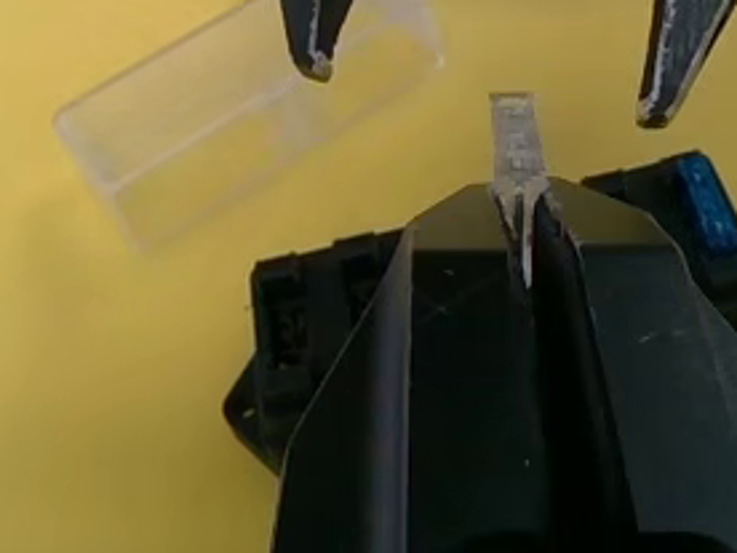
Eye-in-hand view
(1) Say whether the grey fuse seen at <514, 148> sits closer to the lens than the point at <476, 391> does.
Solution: no
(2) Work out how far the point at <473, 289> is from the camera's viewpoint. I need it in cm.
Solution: 7.4 cm
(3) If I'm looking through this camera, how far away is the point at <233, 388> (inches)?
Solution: 8.1 in
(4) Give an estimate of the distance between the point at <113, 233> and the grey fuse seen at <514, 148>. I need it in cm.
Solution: 16.0 cm
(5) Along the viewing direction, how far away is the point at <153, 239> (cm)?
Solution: 23.6 cm
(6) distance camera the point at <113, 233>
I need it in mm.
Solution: 241 mm
